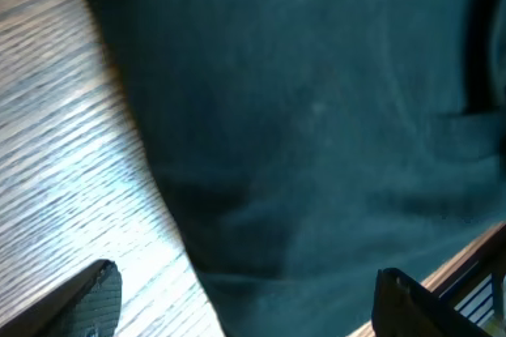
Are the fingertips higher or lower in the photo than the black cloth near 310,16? The fingertips are lower in the photo.
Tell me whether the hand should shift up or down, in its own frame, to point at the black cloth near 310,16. The gripper should go up.
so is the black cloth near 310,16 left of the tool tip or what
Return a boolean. false
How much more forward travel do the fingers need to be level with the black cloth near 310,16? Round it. The black cloth near 310,16: 10 cm.
